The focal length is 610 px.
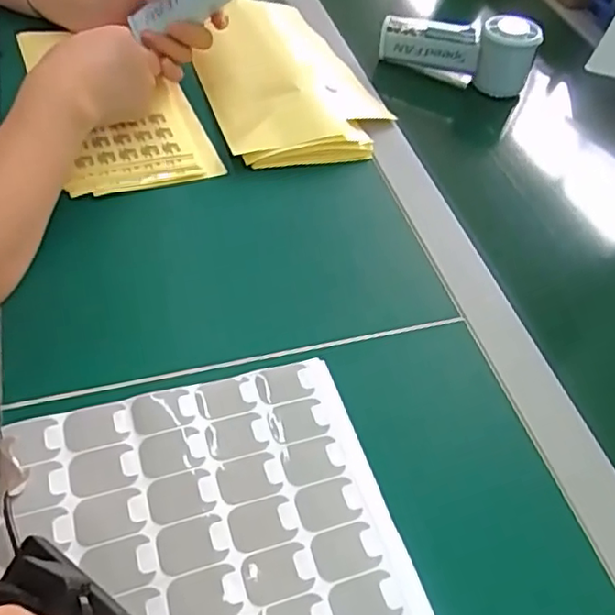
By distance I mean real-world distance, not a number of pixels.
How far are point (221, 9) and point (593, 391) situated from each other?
40.50 inches

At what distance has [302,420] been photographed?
362mm

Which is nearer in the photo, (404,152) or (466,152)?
(404,152)

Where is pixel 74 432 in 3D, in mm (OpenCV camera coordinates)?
(-131, 70, 343)

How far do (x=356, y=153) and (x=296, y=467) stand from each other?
29.0cm

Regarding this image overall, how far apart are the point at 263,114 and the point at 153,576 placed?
38.3 cm

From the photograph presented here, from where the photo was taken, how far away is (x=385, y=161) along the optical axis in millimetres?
548

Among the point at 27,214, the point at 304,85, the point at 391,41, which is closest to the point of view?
the point at 27,214

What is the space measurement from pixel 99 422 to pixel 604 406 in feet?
3.637

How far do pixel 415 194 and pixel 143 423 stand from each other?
12.15 inches

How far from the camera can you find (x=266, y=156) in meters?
0.502

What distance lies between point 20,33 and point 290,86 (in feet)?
0.868

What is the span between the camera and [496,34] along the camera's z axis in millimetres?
596

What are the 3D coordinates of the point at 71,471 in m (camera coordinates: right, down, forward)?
(-0.127, 0.089, 0.329)

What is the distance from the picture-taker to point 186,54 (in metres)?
0.546

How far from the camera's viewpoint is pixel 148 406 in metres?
0.356

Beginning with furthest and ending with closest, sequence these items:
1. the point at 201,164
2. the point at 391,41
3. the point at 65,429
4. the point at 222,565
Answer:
the point at 391,41 → the point at 201,164 → the point at 65,429 → the point at 222,565

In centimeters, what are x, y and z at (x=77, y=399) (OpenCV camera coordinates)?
(-13.5, 5.4, 35.9)

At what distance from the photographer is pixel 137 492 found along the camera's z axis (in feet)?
1.066

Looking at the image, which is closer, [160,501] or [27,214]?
[160,501]

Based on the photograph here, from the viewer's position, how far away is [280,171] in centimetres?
51.3

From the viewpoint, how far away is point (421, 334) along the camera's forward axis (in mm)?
417

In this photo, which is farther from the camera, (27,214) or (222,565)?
(27,214)
